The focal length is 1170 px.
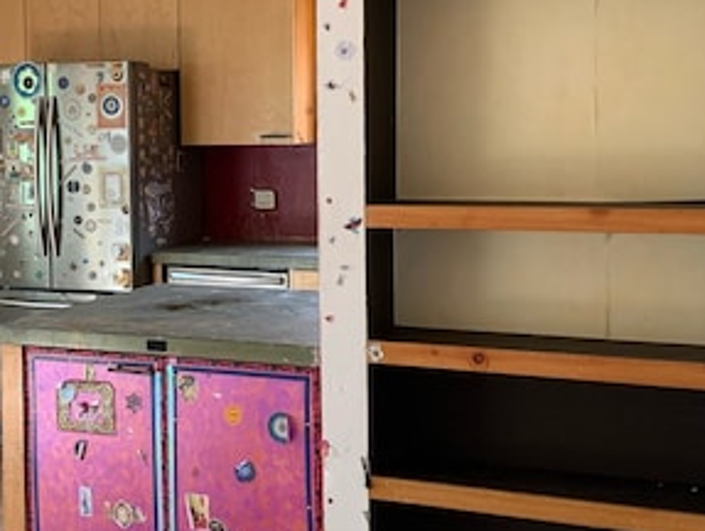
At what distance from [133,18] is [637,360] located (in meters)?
3.41

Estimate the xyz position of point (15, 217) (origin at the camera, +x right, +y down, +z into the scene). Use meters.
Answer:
(-1.52, -0.22, 5.19)

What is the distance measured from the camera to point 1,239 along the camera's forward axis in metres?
5.22

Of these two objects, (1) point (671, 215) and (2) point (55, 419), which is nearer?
(1) point (671, 215)

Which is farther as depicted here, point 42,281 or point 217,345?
point 42,281

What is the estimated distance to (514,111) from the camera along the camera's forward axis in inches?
112

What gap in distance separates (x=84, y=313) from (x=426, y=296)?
0.99m

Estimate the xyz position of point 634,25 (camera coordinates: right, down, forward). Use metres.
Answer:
(0.64, -0.55, 2.75)

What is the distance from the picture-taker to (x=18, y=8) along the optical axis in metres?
5.44

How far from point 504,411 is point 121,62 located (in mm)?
2658

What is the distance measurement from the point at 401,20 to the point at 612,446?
3.72 ft

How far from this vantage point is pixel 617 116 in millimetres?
2785

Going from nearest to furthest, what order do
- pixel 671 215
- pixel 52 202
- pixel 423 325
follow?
pixel 671 215 → pixel 423 325 → pixel 52 202

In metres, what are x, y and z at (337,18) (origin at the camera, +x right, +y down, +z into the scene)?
(-0.04, -0.57, 2.70)

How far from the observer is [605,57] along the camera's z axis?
2.78 metres

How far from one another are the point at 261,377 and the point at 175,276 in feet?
7.48

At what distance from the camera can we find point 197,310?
3.29 meters

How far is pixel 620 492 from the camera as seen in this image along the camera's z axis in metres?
2.69

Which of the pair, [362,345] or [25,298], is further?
[25,298]

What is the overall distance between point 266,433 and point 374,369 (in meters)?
0.33

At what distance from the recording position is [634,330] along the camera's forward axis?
9.25 feet

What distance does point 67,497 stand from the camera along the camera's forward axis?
311 centimetres

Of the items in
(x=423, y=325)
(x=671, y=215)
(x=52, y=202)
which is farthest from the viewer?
(x=52, y=202)
